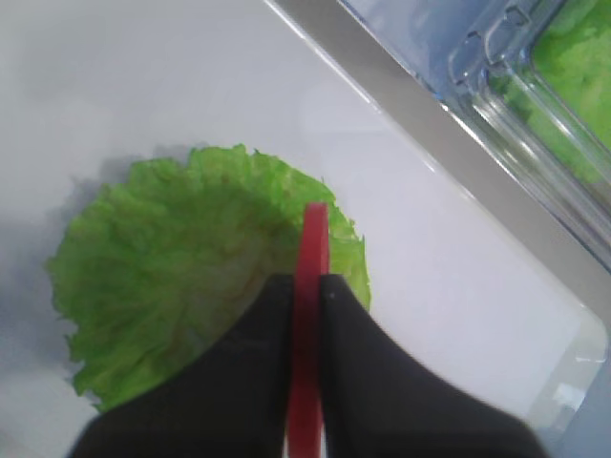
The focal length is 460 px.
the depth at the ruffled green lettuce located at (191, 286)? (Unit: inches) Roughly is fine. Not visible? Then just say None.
7

